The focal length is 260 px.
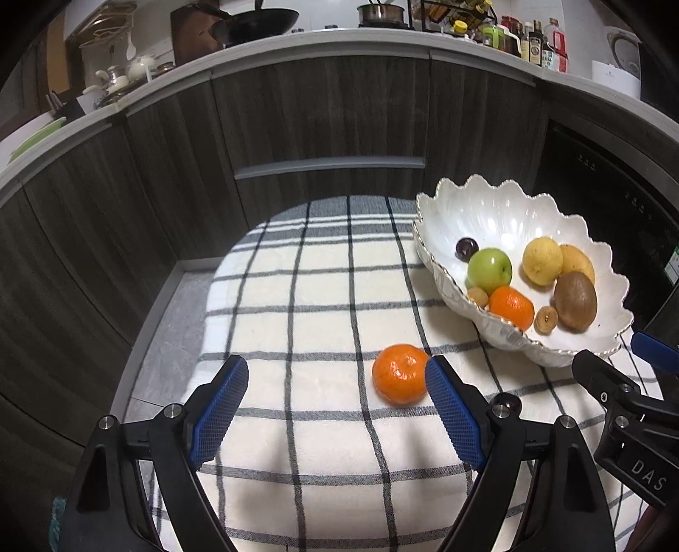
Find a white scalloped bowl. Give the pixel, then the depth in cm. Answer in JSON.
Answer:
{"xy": [475, 212], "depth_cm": 31.0}

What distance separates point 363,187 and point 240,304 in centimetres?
62.1

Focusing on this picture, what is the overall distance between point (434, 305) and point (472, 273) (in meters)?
0.05

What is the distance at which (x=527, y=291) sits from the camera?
244mm

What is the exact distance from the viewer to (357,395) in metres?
0.20

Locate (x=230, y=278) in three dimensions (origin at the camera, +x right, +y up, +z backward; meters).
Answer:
(-0.130, 0.013, -0.301)

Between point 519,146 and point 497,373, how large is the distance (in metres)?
0.80

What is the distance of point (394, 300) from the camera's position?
26.3 centimetres

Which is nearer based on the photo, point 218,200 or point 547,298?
point 547,298

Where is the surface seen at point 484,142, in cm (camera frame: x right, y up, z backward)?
(45.4, 45.0, -61.2)

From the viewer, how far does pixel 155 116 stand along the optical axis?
0.53 metres

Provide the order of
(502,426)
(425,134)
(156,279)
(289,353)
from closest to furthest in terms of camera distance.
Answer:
(502,426)
(289,353)
(425,134)
(156,279)

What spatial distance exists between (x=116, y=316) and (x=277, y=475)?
32.43 inches

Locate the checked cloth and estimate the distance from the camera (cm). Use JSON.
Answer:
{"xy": [322, 297], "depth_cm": 27.1}

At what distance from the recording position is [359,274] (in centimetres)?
29.2

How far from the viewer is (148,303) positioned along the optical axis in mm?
797

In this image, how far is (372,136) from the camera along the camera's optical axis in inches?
25.33

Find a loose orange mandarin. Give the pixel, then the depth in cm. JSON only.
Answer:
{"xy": [399, 374], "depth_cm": 17.2}

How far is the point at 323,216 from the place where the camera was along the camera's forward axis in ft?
1.25

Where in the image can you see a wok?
(254, 21)

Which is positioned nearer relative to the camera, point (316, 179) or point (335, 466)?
point (335, 466)
